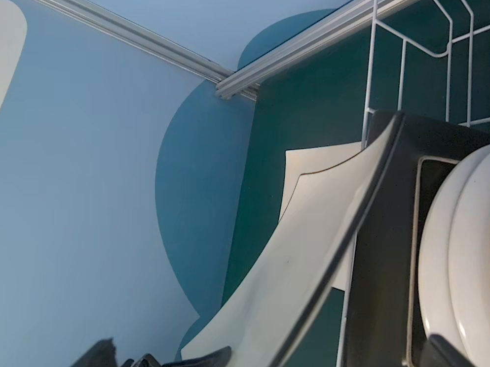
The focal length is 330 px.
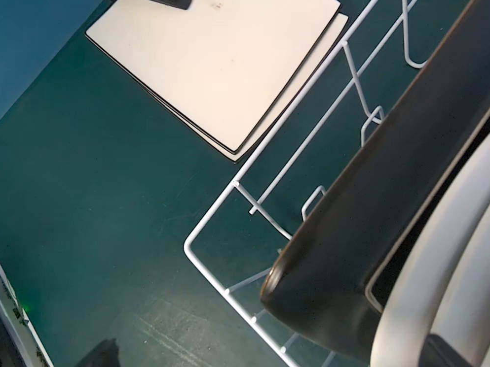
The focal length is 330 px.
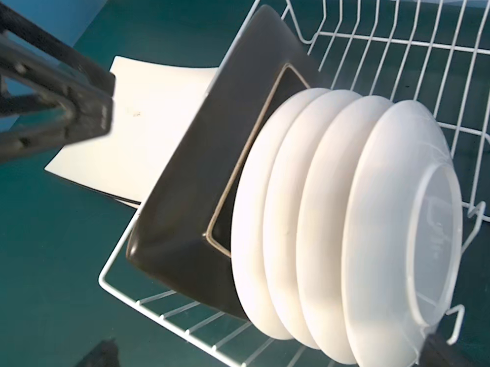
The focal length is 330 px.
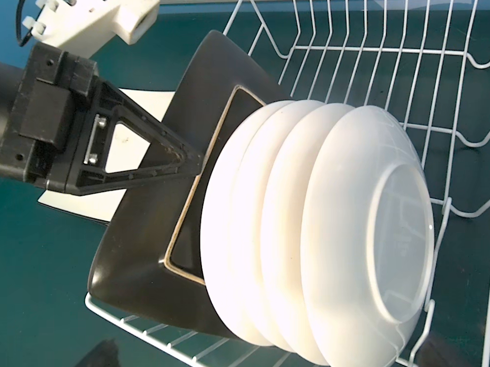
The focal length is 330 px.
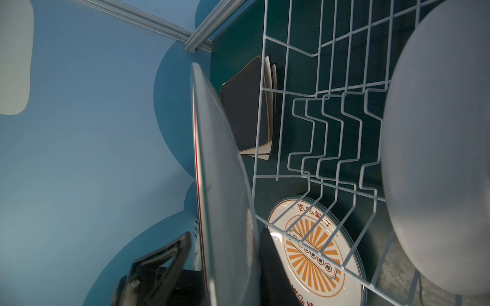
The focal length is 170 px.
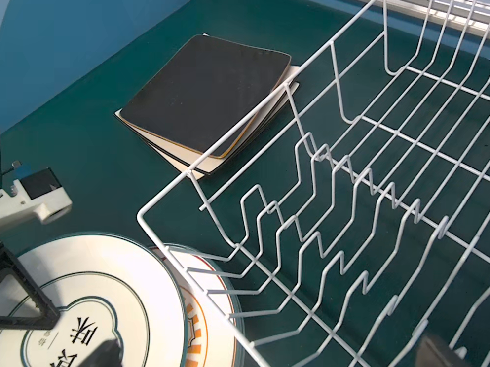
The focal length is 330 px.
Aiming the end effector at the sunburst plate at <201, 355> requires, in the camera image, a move down.
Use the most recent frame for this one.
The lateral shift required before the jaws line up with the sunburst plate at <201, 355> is 5.5 cm left.
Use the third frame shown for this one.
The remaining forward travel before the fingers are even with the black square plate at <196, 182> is 12.0 cm.
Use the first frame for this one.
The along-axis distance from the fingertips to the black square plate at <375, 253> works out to 12.0 cm.
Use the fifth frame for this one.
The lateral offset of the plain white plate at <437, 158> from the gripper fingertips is 10.5 cm right.
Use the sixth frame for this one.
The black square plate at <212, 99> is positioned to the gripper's left.
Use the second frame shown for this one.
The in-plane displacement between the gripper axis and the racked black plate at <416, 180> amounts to 6.9 cm right and 1.7 cm up.
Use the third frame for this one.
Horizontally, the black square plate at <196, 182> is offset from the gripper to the left.
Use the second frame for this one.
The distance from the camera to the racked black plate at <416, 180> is 14.4 cm.
